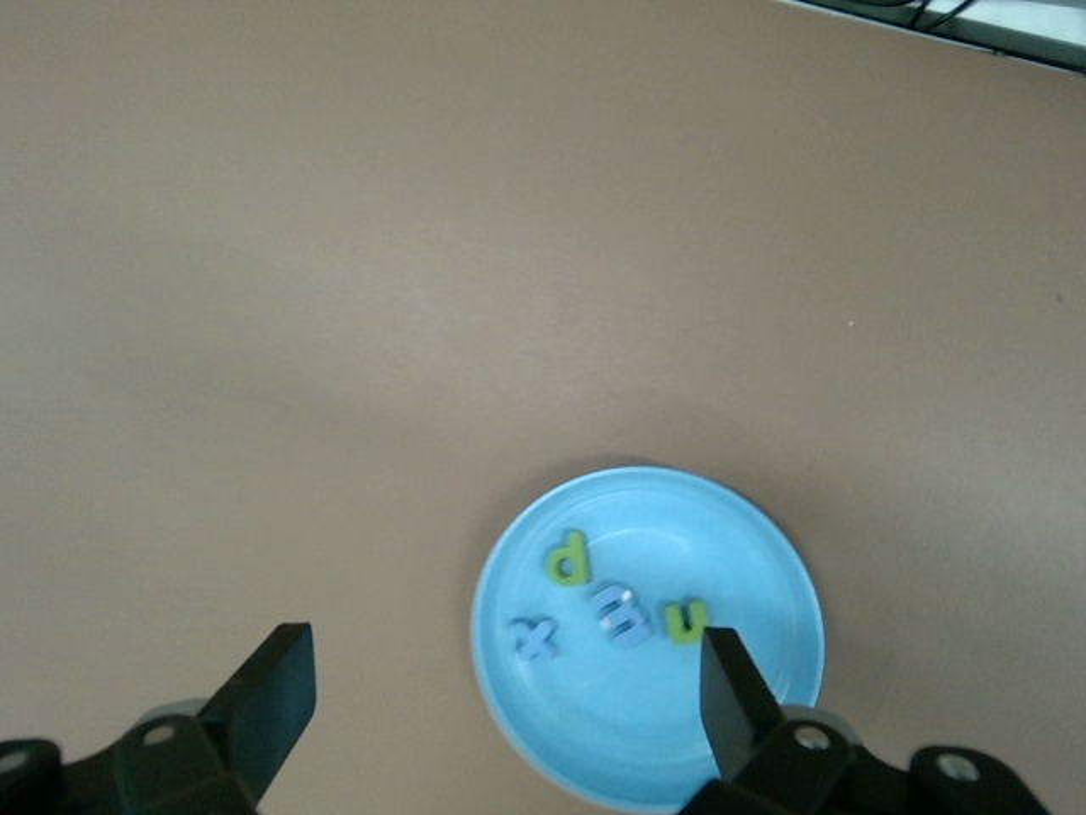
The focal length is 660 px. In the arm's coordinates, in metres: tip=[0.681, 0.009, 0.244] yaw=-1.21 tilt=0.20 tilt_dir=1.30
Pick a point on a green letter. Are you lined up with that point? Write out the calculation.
Green letter: pixel (567, 561)
Spot straight below the gripper: (598, 528)
Error right in the picture ≈ -0.019 m
Error up in the picture ≈ -0.020 m
Picture right, in the arm's axes = (cos(yaw), sin(yaw)) = (cos(-1.21), sin(-1.21)) = (0.353, -0.936)
Picture up, in the arm's axes = (-sin(yaw), cos(yaw)) = (0.936, 0.353)
Move = error right * picture right + error up * picture up = -0.019 * (0.353, -0.936) + (-0.020) * (0.936, 0.353) = (-0.025, 0.011) m
New position = tip + move = (0.681, 0.009) + (-0.025, 0.011) = (0.656, 0.020) m
Distance to move = sqrt((-0.025)^2 + 0.011^2) = 0.027 m
Lined up (within 0.02 m)? 0.027 >= 0.02, so no
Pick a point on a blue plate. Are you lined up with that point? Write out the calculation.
Blue plate: pixel (601, 590)
Spot straight below the gripper: (598, 528)
Error right in the picture ≈ 0.001 m
Error up in the picture ≈ -0.038 m
Picture right, in the arm's axes = (cos(yaw), sin(yaw)) = (cos(-1.21), sin(-1.21)) = (0.353, -0.936)
Picture up, in the arm's axes = (-sin(yaw), cos(yaw)) = (0.936, 0.353)
Move = error right * picture right + error up * picture up = 0.001 * (0.353, -0.936) + (-0.038) * (0.936, 0.353) = (-0.035, -0.014) m
New position = tip + move = (0.681, 0.009) + (-0.035, -0.014) = (0.646, -0.005) m
Distance to move = sqrt((-0.035)^2 + (-0.014)^2) = 0.038 m
Lined up (within 0.02 m)? 0.038 >= 0.02, so no
